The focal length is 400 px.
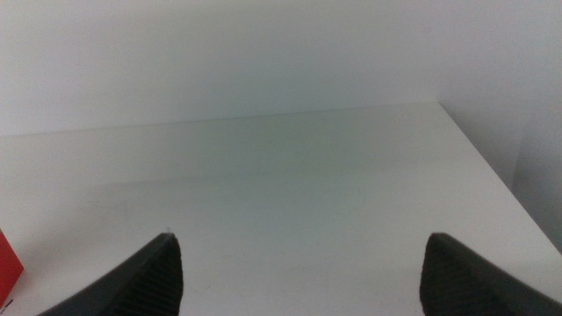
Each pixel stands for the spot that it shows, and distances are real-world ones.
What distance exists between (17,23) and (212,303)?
52.5 cm

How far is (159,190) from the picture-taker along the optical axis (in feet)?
1.59

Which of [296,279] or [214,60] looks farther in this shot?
[214,60]

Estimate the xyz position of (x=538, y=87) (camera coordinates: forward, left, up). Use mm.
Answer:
(614, -407, 112)

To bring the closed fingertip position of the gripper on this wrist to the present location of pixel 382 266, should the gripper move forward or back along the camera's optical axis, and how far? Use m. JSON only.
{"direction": "forward", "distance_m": 0.225}

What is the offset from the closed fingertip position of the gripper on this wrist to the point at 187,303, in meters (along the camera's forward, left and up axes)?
(0.210, 0.080, -0.086)

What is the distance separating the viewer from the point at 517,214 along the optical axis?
38.4cm

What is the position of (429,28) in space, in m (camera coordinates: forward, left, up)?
(0.586, -0.227, 0.193)

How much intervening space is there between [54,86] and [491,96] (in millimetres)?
697

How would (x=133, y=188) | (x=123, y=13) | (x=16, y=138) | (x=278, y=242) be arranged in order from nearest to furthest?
1. (x=278, y=242)
2. (x=133, y=188)
3. (x=123, y=13)
4. (x=16, y=138)

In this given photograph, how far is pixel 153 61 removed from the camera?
61.2 centimetres

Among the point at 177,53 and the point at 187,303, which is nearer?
the point at 187,303

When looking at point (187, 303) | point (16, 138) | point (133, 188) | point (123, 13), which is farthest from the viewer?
point (16, 138)

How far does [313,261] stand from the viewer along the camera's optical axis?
357 mm

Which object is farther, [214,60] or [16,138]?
[16,138]

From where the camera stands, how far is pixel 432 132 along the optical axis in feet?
1.79

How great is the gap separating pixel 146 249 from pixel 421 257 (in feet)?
0.98

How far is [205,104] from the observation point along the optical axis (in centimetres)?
64.8

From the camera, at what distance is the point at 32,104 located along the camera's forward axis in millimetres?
649

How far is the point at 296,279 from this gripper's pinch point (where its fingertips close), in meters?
0.23

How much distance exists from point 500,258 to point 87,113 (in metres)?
0.61

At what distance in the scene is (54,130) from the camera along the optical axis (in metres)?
0.67

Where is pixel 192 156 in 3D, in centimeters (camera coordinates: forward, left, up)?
(55.4, 11.5, 0.5)

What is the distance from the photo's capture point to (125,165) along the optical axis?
1.801 feet

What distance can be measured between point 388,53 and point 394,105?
3.38 inches

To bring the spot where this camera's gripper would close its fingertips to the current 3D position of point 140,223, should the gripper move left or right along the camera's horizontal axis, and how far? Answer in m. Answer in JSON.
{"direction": "left", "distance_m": 0.153}

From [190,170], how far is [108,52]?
0.799ft
